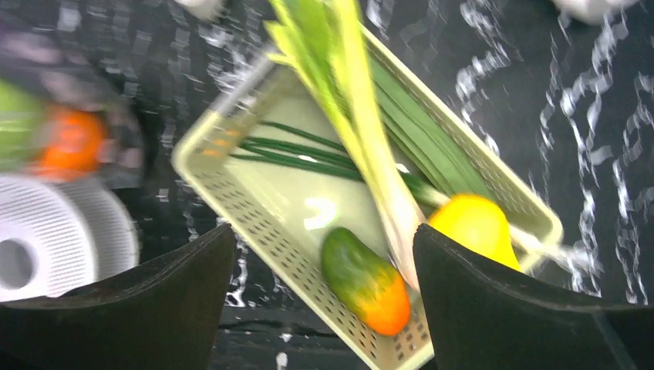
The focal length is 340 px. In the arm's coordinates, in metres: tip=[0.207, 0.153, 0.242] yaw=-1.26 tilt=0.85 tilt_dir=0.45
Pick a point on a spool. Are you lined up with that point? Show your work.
Spool: at (54, 235)
Where the gripper would land, going straight down: (354, 197)
Error right in the picture ≈ -0.310 m
Error up in the picture ≈ -0.037 m
Picture right, in the arm's axes = (cos(yaw), sin(yaw)) = (cos(-1.26), sin(-1.26)) = (0.306, -0.952)
Picture up, in the arm's axes = (-sin(yaw), cos(yaw)) = (0.952, 0.306)
Move = error right × picture right + error up × picture up = -0.310 × (0.306, -0.952) + (-0.037) × (0.952, 0.306) = (-0.130, 0.284) m
Goal = tip + move = (0.207, 0.153) + (-0.130, 0.284) = (0.077, 0.437) m
Distance to move = √((-0.130)² + 0.284²) = 0.312 m
Lined up (within 0.02 m)? 0.312 ≥ 0.02, so no
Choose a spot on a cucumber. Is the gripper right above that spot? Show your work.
Cucumber: at (364, 279)
Where the gripper would land, going straight down: (354, 197)
Error right in the picture ≈ 0.013 m
Error up in the picture ≈ -0.076 m
Picture right, in the arm's axes = (cos(yaw), sin(yaw)) = (cos(-1.26), sin(-1.26)) = (0.306, -0.952)
Picture up, in the arm's axes = (-sin(yaw), cos(yaw)) = (0.952, 0.306)
Move = error right × picture right + error up × picture up = 0.013 × (0.306, -0.952) + (-0.076) × (0.952, 0.306) = (-0.068, -0.036) m
Goal = tip + move = (0.207, 0.153) + (-0.068, -0.036) = (0.139, 0.117) m
Distance to move = √((-0.068)² + (-0.036)²) = 0.077 m
Lined up (within 0.02 m)? 0.077 ≥ 0.02, so no
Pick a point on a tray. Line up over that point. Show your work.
Tray: at (224, 189)
Where the gripper would land, going straight down: (354, 197)
Error right in the picture ≈ -0.131 m
Error up in the picture ≈ 0.011 m
Picture right, in the arm's axes = (cos(yaw), sin(yaw)) = (cos(-1.26), sin(-1.26)) = (0.306, -0.952)
Picture up, in the arm's axes = (-sin(yaw), cos(yaw)) = (0.952, 0.306)
Move = error right × picture right + error up × picture up = -0.131 × (0.306, -0.952) + 0.011 × (0.952, 0.306) = (-0.030, 0.128) m
Goal = tip + move = (0.207, 0.153) + (-0.030, 0.128) = (0.177, 0.281) m
Distance to move = √((-0.030)² + 0.128²) = 0.131 m
Lined up before moving (within 0.02 m)? 0.131 ≥ 0.02, so no
